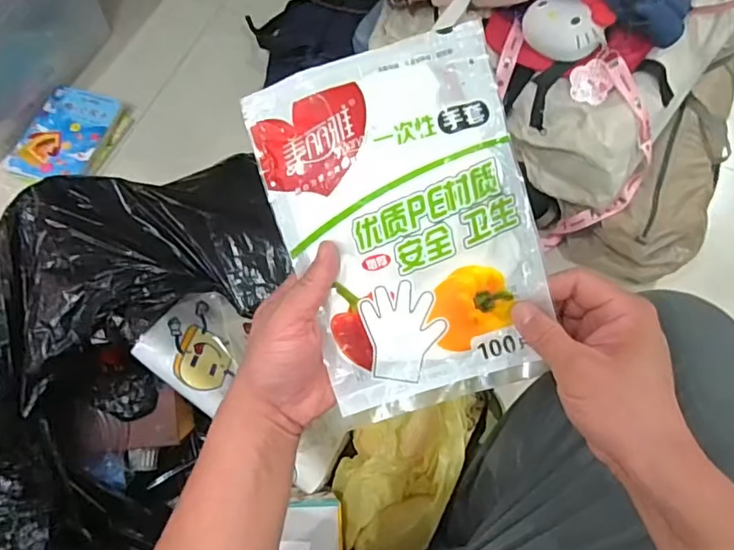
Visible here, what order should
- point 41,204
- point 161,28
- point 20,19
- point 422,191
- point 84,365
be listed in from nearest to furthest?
point 422,191 < point 41,204 < point 84,365 < point 20,19 < point 161,28

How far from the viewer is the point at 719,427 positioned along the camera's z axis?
44.3 cm

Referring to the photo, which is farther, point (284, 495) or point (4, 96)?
point (4, 96)

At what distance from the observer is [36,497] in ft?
2.07

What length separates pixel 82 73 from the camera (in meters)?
1.17

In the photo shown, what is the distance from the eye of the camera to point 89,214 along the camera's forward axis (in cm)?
71.2

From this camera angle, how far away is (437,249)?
1.117ft

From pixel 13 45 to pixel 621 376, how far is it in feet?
3.80

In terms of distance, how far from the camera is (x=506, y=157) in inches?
13.32

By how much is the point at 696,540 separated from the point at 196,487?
0.29 meters

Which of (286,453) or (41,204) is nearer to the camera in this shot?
(286,453)

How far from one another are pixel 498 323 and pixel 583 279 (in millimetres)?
59

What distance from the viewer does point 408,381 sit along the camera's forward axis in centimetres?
36.4

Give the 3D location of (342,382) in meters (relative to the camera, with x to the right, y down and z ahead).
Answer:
(-0.017, 0.072, 0.361)

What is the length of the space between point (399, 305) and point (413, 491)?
40.9 centimetres

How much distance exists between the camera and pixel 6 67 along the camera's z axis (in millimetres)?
1002

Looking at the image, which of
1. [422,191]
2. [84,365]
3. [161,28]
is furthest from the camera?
[161,28]

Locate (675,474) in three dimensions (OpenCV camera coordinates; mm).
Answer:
(169, 109, 294)

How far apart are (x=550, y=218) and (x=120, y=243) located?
72.1 centimetres

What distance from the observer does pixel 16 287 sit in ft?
2.23

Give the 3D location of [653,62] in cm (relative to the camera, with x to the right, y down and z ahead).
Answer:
(43.2, -32.1, 83.2)

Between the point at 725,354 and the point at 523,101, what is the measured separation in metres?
0.55

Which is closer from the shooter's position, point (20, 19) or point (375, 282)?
point (375, 282)
